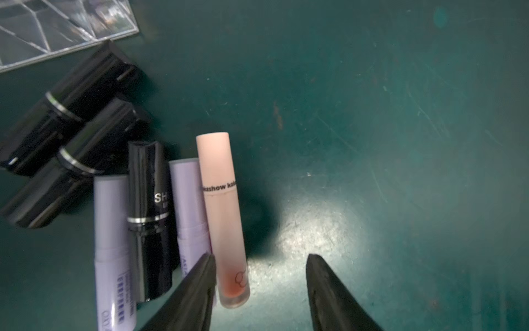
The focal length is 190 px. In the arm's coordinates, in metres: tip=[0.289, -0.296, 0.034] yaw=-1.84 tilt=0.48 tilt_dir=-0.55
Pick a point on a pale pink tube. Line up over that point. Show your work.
Pale pink tube: at (222, 218)
Going straight down, the gripper lands at: (255, 241)
Offset right in the image ≈ -0.021 m
Offset up in the image ≈ 0.020 m
Image right, in the arm's axes = (cos(yaw), sin(yaw)) = (cos(-1.84), sin(-1.84)) = (-0.266, -0.964)
Image up, in the arm's axes = (-sin(yaw), cos(yaw)) = (0.964, -0.266)
Move = offset right × image right + offset up × image up = -0.021 × (-0.266, -0.964) + 0.020 × (0.964, -0.266) = (0.025, 0.015) m
Goal = tip + move = (0.289, -0.296) + (0.025, 0.015) = (0.314, -0.281) m
Length of the move = √(0.025² + 0.015²) = 0.029 m
Lined up already (within 0.02 m)? 0.029 ≥ 0.02, so no
